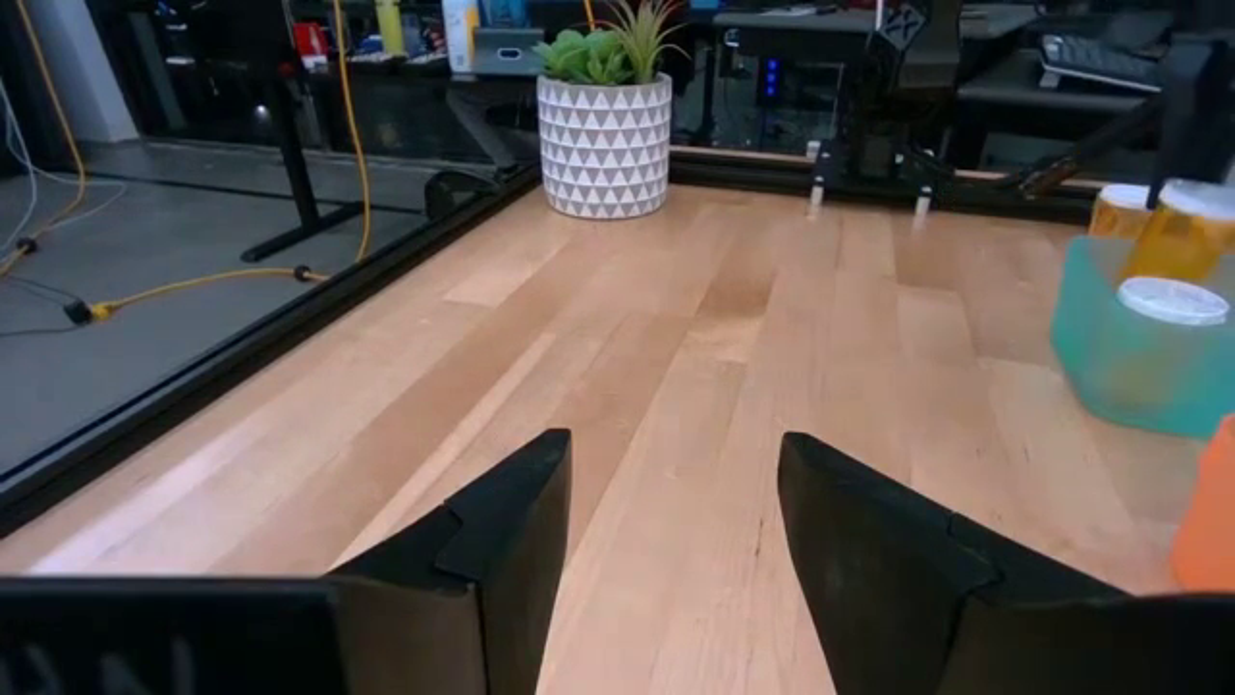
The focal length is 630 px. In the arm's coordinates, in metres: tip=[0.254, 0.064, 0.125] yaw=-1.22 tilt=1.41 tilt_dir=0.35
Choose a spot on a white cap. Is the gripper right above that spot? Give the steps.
White cap: pixel (1168, 300)
Spot straight below the gripper: below the image
Gap right in the image: about 0.273 m
Gap up in the image: about 0.208 m
Image right, in the arm's axes = (cos(yaw), sin(yaw)) = (cos(-1.22), sin(-1.22)) = (0.344, -0.939)
Image up, in the arm's axes = (-sin(yaw), cos(yaw)) = (0.939, 0.344)
Move = gap right * image right + gap up * image up = 0.273 * (0.344, -0.939) + 0.208 * (0.939, 0.344) = (0.289, -0.185) m
Goal = tip + move = (0.254, 0.064) + (0.289, -0.185) = (0.543, -0.121) m
Distance to move = sqrt(0.289^2 + (-0.185)^2) = 0.343 m
Lined up (within 0.02 m)? 0.343 >= 0.02, so no
